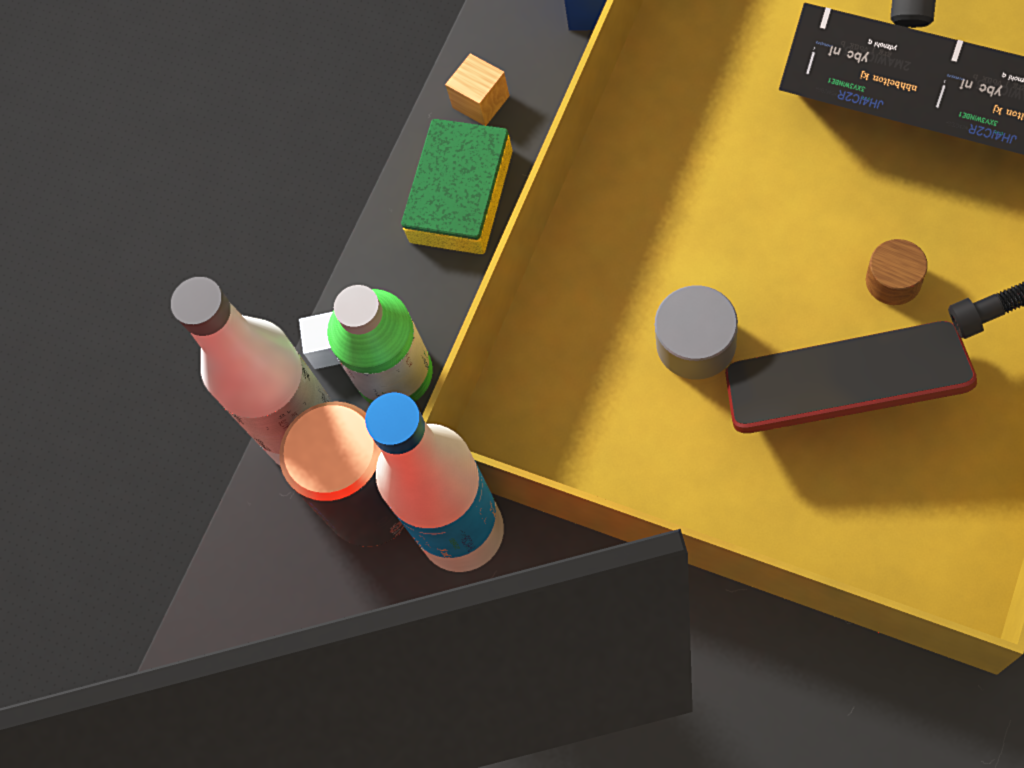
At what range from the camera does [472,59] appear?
104.7 cm

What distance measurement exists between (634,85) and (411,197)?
0.656 feet

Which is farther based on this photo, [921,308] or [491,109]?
[491,109]

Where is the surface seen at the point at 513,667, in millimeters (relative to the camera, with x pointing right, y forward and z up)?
(1, 516, -109)

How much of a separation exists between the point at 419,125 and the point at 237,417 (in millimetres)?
316

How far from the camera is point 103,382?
6.483 feet

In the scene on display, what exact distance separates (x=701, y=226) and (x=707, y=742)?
0.37 metres

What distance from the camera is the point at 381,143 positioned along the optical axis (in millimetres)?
2064

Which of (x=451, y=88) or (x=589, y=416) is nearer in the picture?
(x=589, y=416)

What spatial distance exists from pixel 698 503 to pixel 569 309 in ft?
0.57

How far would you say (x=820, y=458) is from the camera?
92.7cm

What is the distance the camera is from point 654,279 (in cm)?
99.2

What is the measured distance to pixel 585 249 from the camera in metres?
1.01

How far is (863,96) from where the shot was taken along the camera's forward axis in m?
0.95

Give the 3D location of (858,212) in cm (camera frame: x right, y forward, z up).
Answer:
(25.5, 99.1, 12.6)

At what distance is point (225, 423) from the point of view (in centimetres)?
192.7
